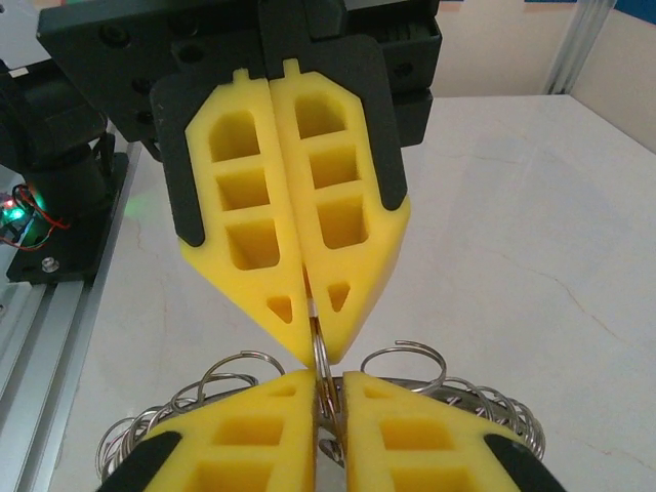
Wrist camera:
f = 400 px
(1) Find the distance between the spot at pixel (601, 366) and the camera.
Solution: 0.311 metres.
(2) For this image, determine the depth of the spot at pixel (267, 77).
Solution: 0.092 metres.
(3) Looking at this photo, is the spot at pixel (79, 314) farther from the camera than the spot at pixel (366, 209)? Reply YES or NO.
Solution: YES.
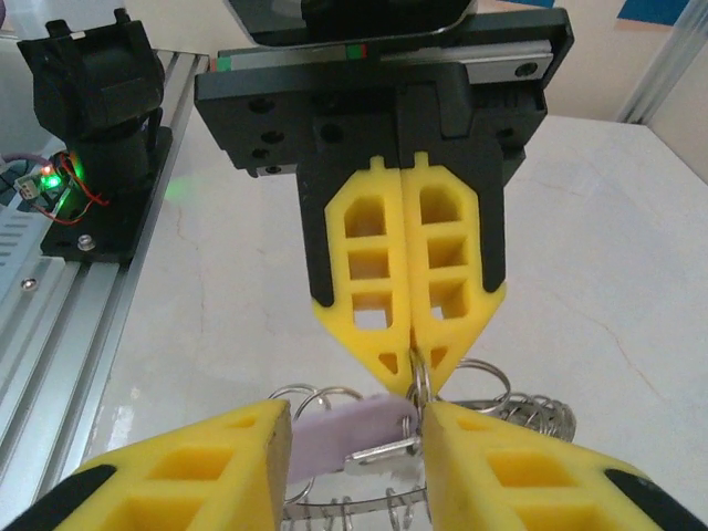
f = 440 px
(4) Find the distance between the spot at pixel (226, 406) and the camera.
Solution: 0.293 metres.
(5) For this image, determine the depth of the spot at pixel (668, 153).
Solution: 0.650 metres.
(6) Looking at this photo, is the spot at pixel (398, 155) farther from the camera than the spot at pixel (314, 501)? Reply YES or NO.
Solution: NO.
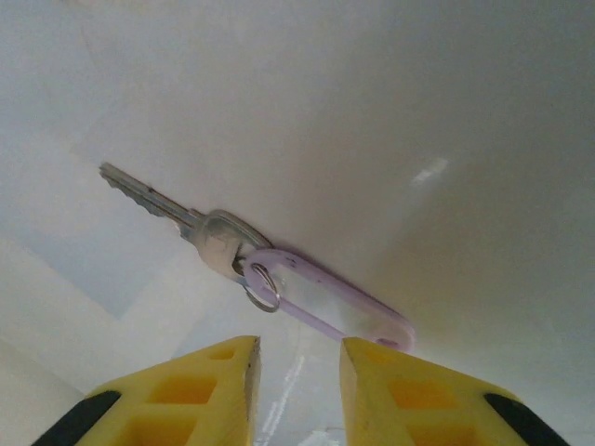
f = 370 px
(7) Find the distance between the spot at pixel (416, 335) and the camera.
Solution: 0.094 metres.
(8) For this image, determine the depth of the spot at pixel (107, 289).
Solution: 0.170 metres.
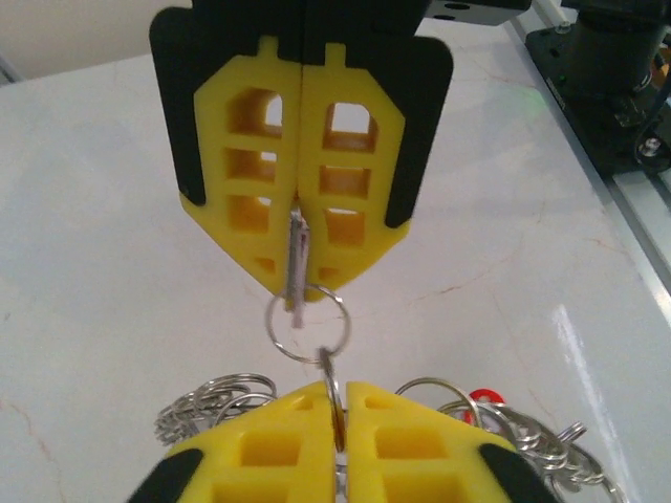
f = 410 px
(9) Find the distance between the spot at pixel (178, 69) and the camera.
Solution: 0.074 metres.
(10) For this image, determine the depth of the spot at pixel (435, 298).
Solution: 0.280 metres.
